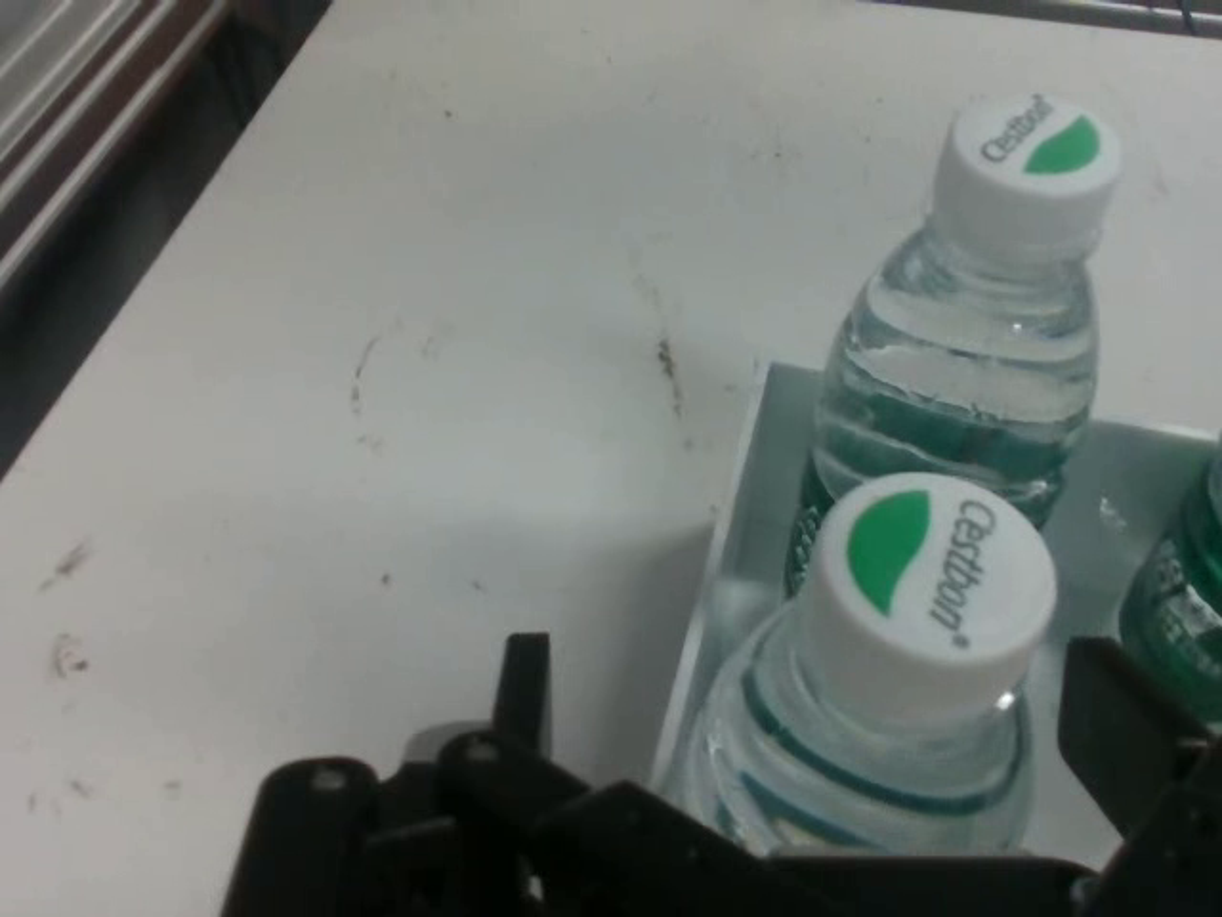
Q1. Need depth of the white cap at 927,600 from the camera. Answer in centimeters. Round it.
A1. approx. 15cm

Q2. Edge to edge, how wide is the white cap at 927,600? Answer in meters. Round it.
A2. approx. 0.03m

